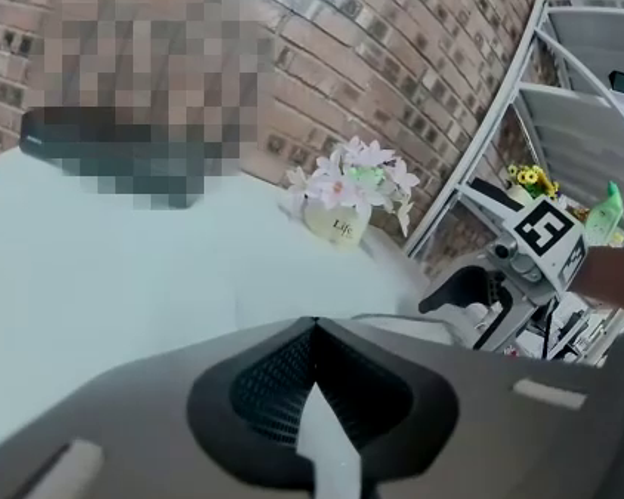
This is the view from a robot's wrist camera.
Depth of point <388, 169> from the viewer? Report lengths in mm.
It's roughly 337 mm from the lens.

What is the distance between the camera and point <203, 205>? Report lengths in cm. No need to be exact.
Depth: 29 cm.

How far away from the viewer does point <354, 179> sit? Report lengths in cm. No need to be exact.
Roughly 32 cm.

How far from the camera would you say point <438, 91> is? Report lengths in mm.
It's about 473 mm away.

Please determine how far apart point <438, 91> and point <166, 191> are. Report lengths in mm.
~690 mm

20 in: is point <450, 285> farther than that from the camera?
no

